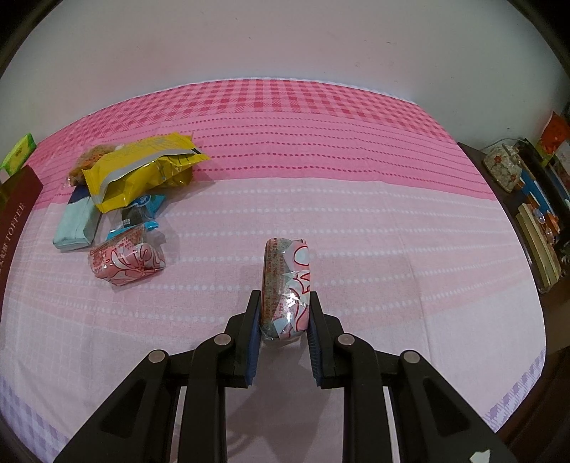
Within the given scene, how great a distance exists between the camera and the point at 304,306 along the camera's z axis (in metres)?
0.097

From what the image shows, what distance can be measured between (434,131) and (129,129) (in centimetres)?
49.6

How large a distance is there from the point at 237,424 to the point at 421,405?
0.314 ft

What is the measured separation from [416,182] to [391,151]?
5.3 centimetres

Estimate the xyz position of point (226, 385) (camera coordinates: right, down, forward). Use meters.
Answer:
(-0.020, 0.051, 0.064)

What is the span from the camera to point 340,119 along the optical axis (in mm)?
251

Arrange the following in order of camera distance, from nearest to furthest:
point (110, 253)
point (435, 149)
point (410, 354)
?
point (410, 354), point (110, 253), point (435, 149)

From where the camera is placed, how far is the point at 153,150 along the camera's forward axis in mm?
137

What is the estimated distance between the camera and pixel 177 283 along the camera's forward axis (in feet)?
0.420

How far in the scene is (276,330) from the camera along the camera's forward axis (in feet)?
0.302

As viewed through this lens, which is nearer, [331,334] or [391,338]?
[331,334]

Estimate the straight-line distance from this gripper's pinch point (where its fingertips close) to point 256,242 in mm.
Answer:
45

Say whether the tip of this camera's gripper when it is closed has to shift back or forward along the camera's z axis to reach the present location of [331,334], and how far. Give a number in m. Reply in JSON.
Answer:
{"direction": "back", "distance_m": 0.047}

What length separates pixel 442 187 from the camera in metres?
0.202

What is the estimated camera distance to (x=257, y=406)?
95 millimetres

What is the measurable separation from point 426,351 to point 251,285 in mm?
128

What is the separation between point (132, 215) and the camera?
0.127m

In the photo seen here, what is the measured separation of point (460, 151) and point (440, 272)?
29.0 cm

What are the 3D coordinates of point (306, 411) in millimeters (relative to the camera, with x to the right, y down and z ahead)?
(13, 93, 95)

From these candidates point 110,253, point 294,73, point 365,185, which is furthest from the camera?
point 294,73

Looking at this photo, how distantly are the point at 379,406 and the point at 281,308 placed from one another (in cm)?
6.0

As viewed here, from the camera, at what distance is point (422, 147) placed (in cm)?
24.4

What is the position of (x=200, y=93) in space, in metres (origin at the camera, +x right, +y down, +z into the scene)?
(-0.140, -0.252, 0.289)

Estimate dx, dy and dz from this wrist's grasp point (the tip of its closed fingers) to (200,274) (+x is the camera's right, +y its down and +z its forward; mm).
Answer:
(-54, -16, 4)

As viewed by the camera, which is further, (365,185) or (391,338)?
(365,185)

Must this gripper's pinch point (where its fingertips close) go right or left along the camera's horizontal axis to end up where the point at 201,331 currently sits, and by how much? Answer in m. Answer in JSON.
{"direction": "left", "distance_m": 0.049}

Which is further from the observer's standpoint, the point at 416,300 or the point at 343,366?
the point at 416,300
